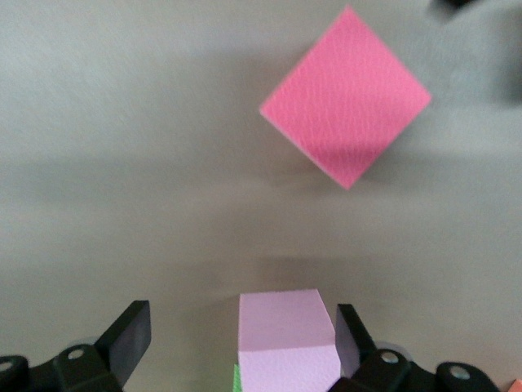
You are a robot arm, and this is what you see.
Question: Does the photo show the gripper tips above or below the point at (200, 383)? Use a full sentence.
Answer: In the photo, the gripper tips are above the point at (200, 383).

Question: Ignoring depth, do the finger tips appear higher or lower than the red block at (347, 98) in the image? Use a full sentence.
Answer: The finger tips are lower in the image.

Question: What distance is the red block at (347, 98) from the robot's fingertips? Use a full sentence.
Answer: The Euclidean distance from the gripper fingertips to the red block at (347, 98) is 0.12 m.

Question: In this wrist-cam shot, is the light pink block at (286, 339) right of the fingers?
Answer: Yes.

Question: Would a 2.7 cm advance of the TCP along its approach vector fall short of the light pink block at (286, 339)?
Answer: No.

